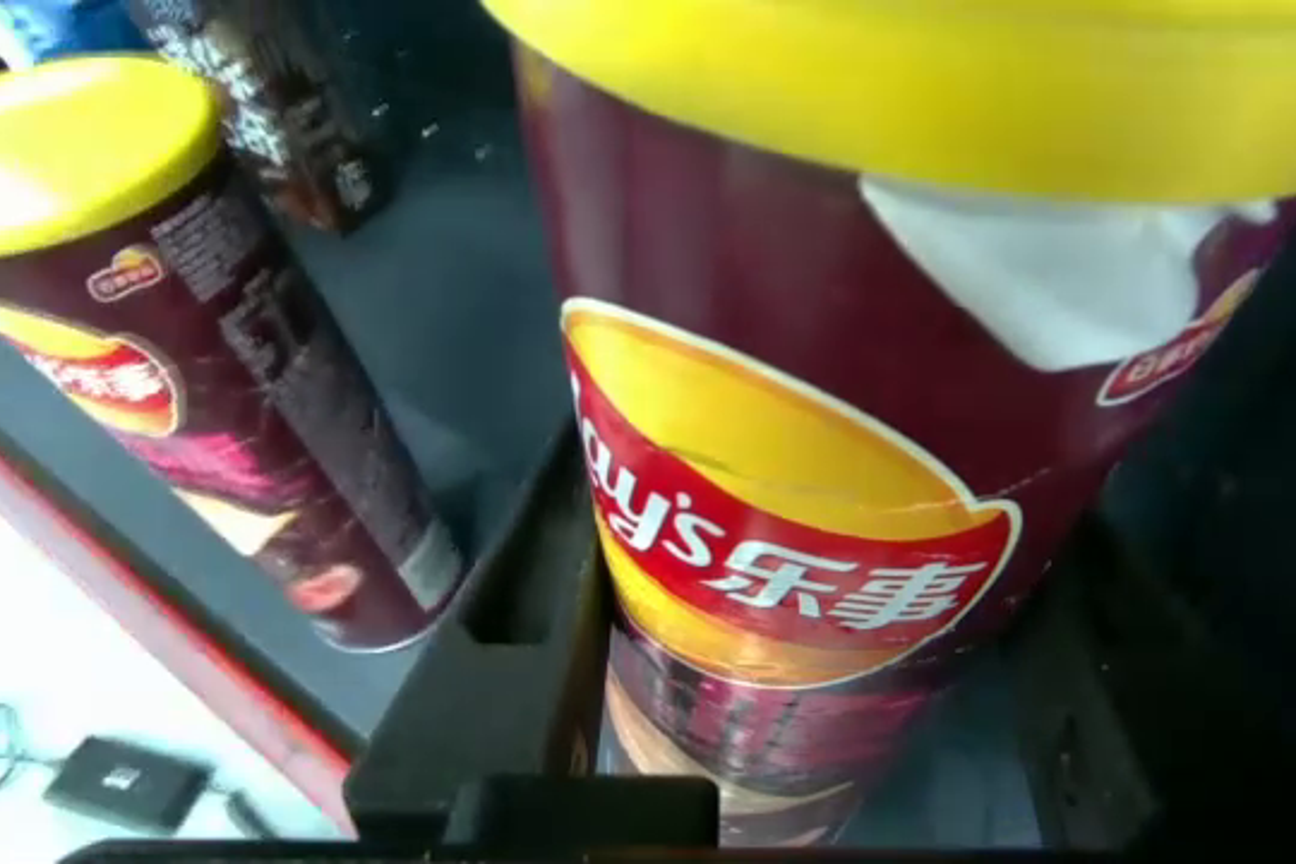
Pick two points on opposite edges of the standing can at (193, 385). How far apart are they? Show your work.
Real span ≈ 20.9 cm
Edges: (25, 73), (331, 641)
Span in the image = √((331 − 25)² + (641 − 73)²) = 645 px
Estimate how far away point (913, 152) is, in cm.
4.3
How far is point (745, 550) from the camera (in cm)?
7.2
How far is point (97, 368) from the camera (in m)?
0.179
